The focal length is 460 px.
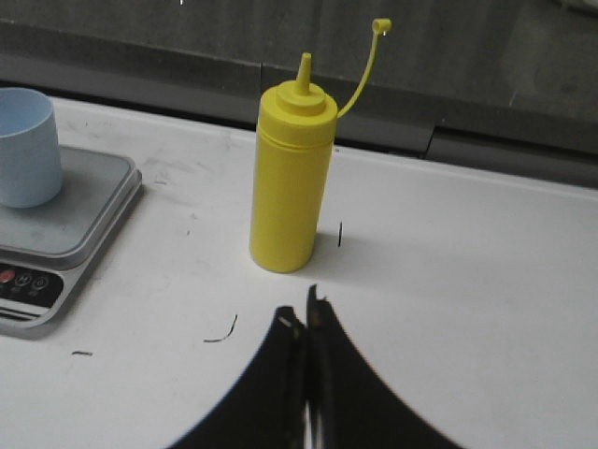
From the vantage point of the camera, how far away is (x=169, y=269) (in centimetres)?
42.9

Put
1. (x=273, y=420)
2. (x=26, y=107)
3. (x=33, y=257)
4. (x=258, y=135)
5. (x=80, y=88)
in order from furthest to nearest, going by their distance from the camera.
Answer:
1. (x=80, y=88)
2. (x=26, y=107)
3. (x=33, y=257)
4. (x=258, y=135)
5. (x=273, y=420)

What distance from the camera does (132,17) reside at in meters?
0.608

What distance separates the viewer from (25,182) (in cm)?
39.0

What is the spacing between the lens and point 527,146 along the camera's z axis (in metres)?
0.588

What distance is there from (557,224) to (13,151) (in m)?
0.561

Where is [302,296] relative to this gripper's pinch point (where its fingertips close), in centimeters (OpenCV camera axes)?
(0.3, 4.5, 30.6)

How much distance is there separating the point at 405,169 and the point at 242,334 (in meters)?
0.319

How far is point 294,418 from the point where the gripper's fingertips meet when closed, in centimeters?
4.8

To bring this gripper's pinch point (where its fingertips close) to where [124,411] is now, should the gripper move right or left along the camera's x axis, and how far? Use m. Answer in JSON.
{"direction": "left", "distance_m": 0.125}

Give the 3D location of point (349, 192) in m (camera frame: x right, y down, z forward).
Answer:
(0.064, -0.025, 0.546)

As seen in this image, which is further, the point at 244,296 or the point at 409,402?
the point at 244,296

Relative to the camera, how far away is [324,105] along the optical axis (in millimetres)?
346

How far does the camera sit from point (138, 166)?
0.538m

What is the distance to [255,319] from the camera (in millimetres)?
399

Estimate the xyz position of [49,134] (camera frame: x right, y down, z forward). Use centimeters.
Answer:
(-20.4, -6.6, 38.4)

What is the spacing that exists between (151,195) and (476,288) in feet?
1.149

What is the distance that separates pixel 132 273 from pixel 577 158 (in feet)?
1.793

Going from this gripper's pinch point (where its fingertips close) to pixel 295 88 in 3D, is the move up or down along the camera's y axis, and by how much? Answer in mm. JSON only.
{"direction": "up", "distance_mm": 125}

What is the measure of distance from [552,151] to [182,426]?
53.2cm

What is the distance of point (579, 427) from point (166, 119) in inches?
21.71

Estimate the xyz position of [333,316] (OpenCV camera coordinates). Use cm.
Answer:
(0.8, 2.3, 10.5)

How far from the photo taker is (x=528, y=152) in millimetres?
591

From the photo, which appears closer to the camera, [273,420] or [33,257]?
[273,420]

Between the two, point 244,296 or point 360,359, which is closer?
point 360,359

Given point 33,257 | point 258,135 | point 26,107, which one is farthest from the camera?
point 26,107

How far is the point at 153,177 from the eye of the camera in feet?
1.724
